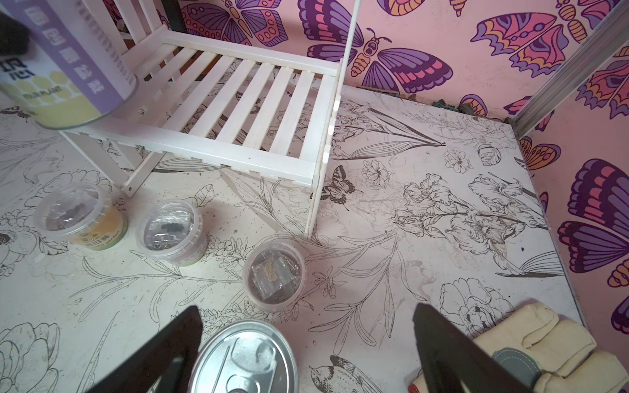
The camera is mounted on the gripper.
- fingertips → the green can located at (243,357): 93 mm.
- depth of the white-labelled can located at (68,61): 136 mm.
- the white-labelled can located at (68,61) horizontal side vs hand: Left.
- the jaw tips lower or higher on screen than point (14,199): Lower.
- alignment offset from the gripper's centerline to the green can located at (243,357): Left 47 mm, down 76 mm.
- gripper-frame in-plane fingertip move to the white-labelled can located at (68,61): Left 150 mm, up 95 mm.
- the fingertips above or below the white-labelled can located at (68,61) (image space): Below.
